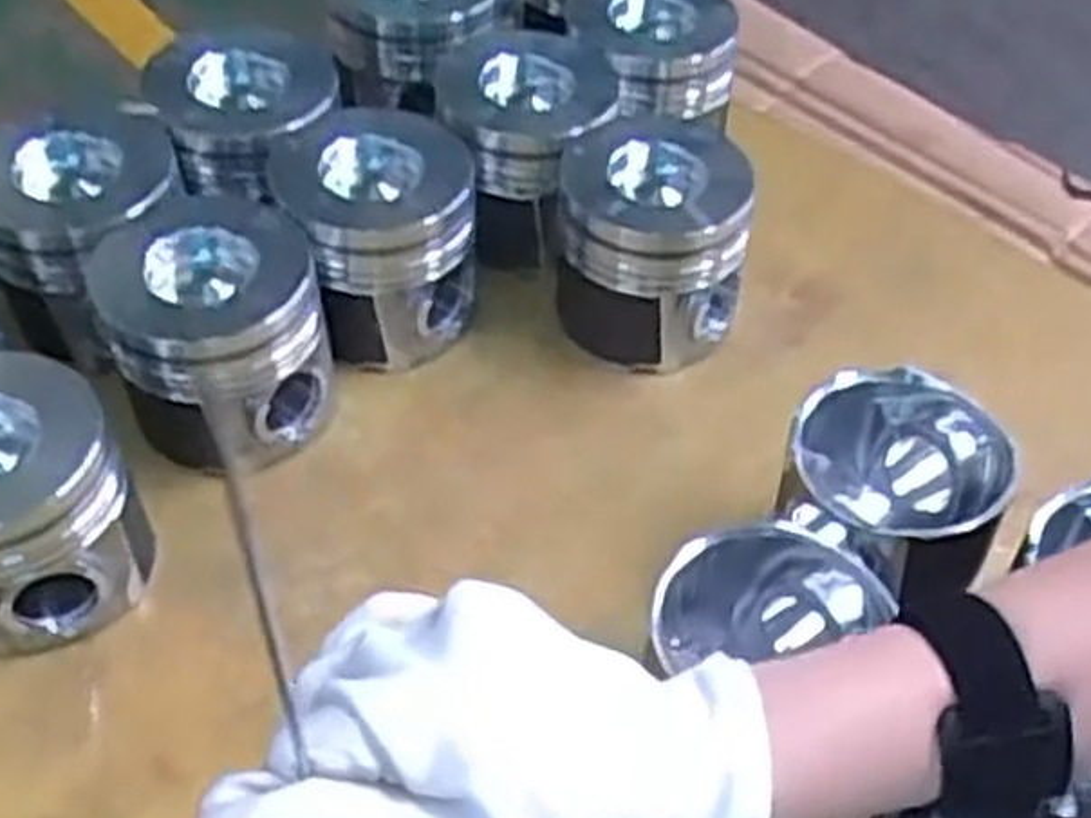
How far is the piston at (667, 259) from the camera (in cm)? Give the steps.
Endpoints: (654, 116), (654, 374)
Physical span ≈ 13.0 cm
Apparent span = 374 − 116 = 258 px
Focal length ≈ 1360 px
Distance from the camera = focal length × physical span / apparent span = 1360 × 13.0 / 258 = 68.5 cm
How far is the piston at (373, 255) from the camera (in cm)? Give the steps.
Endpoints: (371, 109), (371, 370)
Physical span ≈ 12.9 cm
Apparent span = 370 − 109 = 261 px
Distance from the camera = focal length × physical span / apparent span = 1360 × 12.9 / 261 = 67.2 cm
